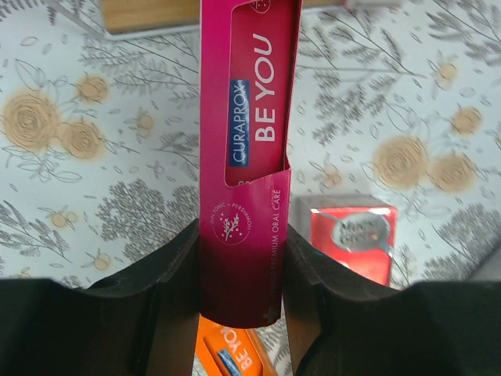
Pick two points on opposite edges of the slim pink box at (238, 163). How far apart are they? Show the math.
Physical size ~ 3.3 cm
Endpoints: (201, 163), (288, 164)
Size in the image = sqrt((288 - 201)**2 + (164 - 163)**2) = 87 px
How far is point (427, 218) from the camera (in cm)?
23.5
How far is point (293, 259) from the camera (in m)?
0.10
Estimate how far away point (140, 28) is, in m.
0.21
